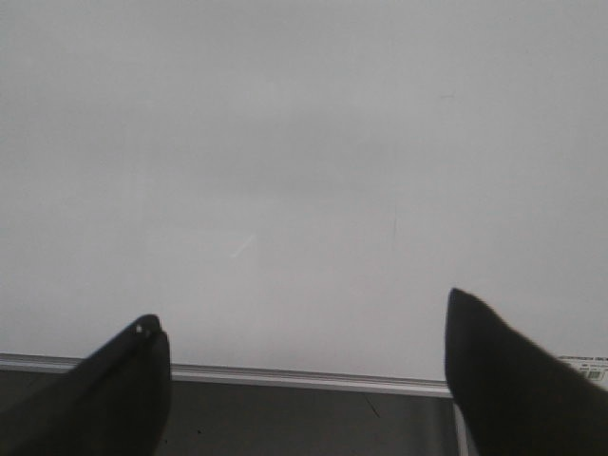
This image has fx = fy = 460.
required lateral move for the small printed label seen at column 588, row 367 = right
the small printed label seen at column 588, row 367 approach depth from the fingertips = 23.0 cm
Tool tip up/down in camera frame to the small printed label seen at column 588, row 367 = down
